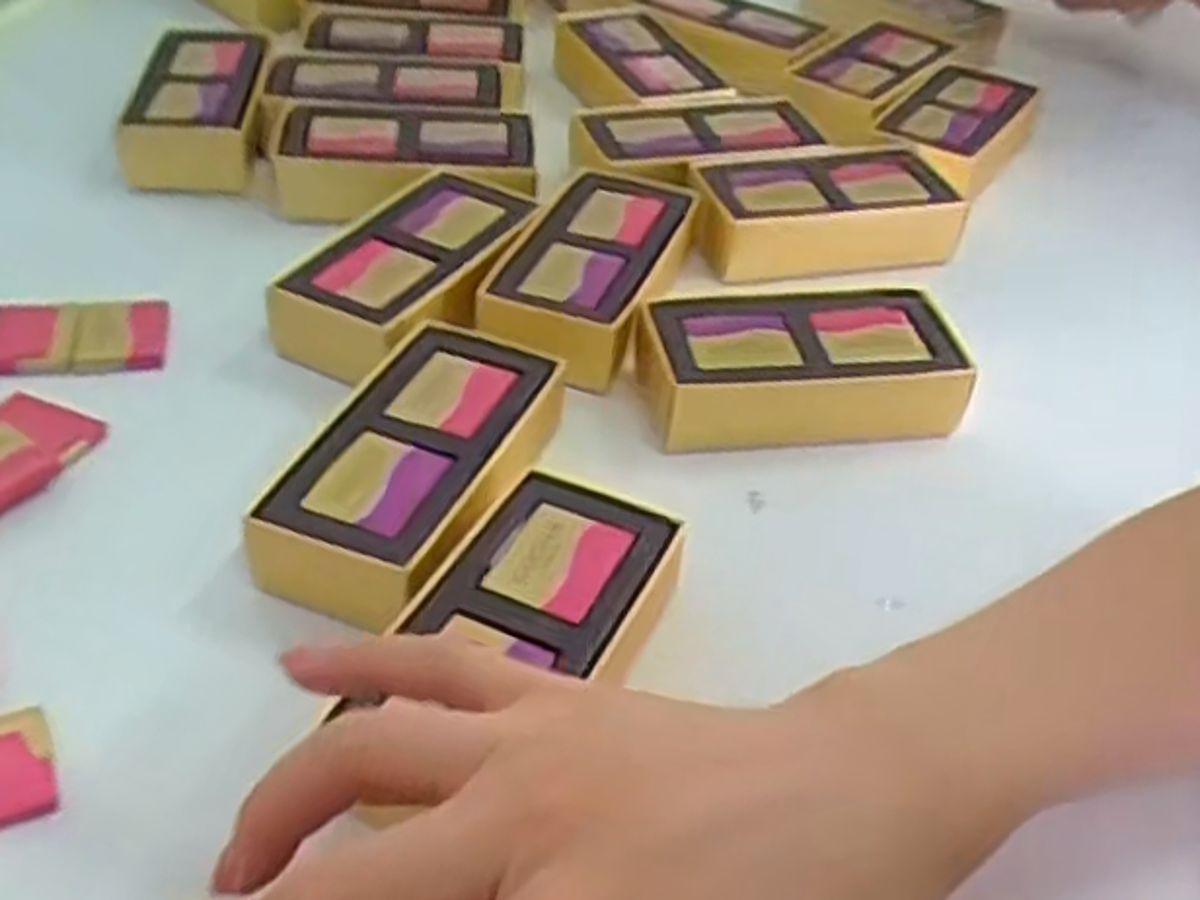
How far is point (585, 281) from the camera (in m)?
0.47
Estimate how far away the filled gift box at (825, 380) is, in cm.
44.6
